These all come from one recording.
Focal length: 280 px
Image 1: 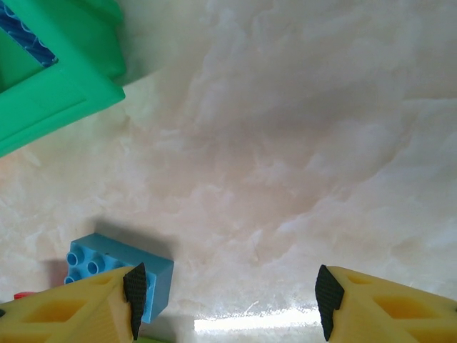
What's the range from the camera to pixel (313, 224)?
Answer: About 14.3 cm
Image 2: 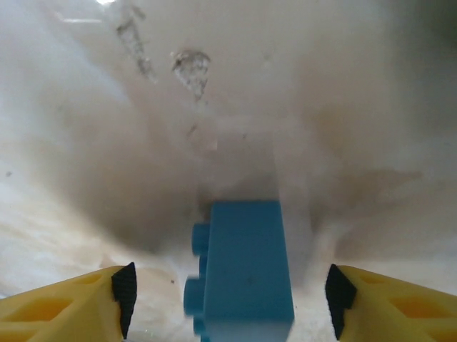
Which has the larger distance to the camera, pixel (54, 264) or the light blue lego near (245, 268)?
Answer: Pixel (54, 264)
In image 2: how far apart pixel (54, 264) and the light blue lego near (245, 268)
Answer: About 8.7 cm
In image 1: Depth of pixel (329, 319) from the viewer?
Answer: About 8.3 cm
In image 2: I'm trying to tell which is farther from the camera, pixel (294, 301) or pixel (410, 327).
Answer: Pixel (294, 301)
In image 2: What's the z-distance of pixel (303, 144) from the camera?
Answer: About 6.4 cm
